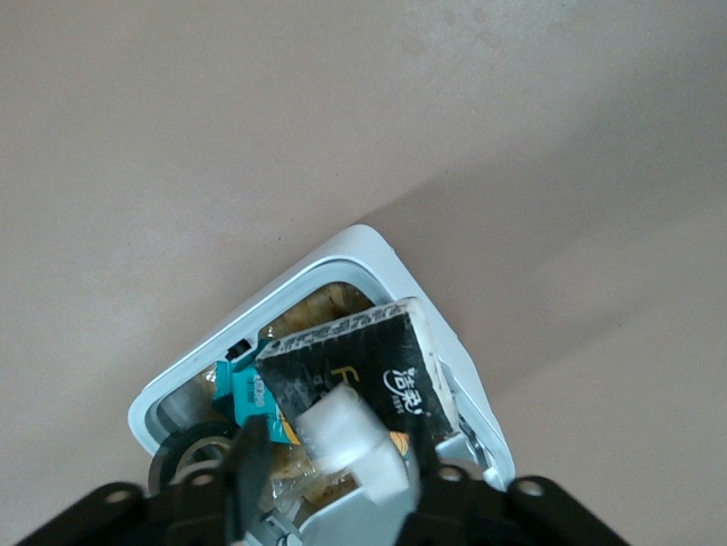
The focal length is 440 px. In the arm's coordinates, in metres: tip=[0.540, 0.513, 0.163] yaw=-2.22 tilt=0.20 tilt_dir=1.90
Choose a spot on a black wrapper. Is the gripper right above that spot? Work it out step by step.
Black wrapper: pixel (353, 369)
Where the gripper would land: (339, 425)
Offset right in the picture ≈ 0.004 m
Offset up in the picture ≈ 0.015 m
Picture right, in the arm's axes = (cos(yaw), sin(yaw)) = (cos(-2.22), sin(-2.22)) = (-0.605, -0.797)
Picture up, in the arm's axes = (-sin(yaw), cos(yaw)) = (0.797, -0.605)
Move = offset right * picture right + offset up * picture up = 0.004 * (-0.605, -0.797) + 0.015 * (0.797, -0.605) = (0.010, -0.012) m
Target = tip + move = (0.540, 0.513) + (0.010, -0.012) = (0.550, 0.501) m
Length of the move = sqrt(0.010^2 + (-0.012)^2) = 0.016 m
Lined up (within 0.02 m)? 0.016 < 0.02, so yes
